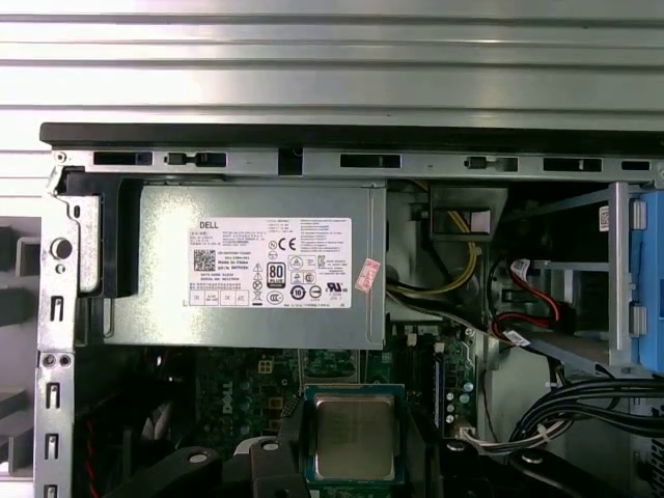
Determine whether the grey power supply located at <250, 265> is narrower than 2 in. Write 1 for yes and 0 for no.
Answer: 0
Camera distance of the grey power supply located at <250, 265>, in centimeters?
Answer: The grey power supply located at <250, 265> is at a depth of 19.4 cm.
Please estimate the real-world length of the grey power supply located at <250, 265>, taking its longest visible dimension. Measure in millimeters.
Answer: The maximum extent of the grey power supply located at <250, 265> is roughly 116 mm.
